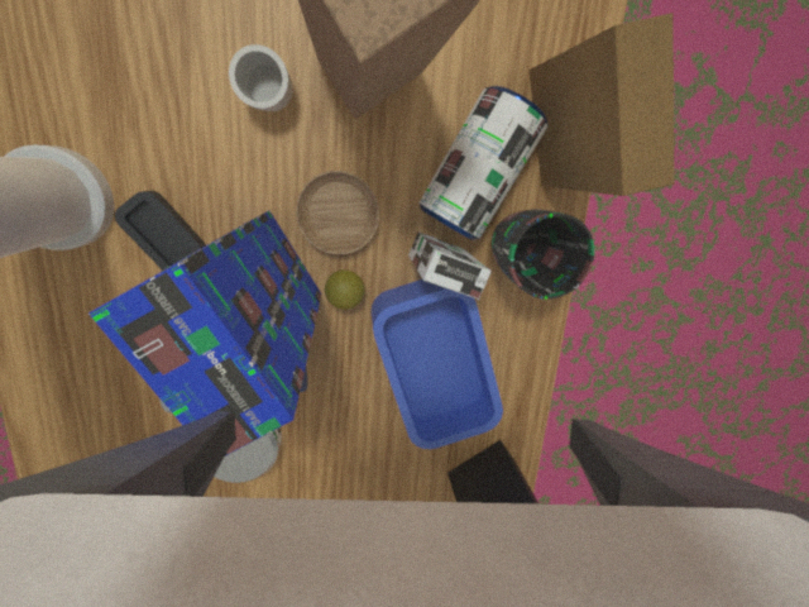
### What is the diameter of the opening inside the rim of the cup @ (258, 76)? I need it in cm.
3.7

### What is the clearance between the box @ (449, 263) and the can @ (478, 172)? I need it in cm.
1.3

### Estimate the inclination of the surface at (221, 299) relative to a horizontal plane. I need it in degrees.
90

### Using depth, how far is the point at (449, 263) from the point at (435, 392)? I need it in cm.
19.4

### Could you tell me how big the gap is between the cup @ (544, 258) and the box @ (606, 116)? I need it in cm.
2.2

